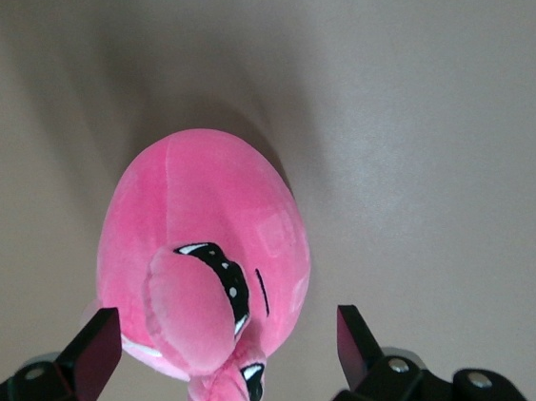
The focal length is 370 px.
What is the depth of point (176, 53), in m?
0.318
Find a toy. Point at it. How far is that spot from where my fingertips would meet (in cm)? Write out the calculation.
Where the fingertips would meet: at (229, 313), depth ~ 16.4 cm
Toy: at (204, 260), depth ~ 17.0 cm
Forward = object depth - fingertip depth = 17.0 - 16.4 = 0.6 cm
Right of the fingertips ~ -1.2 cm
Down from the fingertips ~ -2.2 cm
Straight-line distance = sqrt(forward**2 + right**2 + down**2) = sqrt(0.6**2 + (-1.2)**2 + (-2.2)**2) = 2.6 cm
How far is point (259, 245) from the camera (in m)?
0.219
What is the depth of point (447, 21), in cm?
28.3
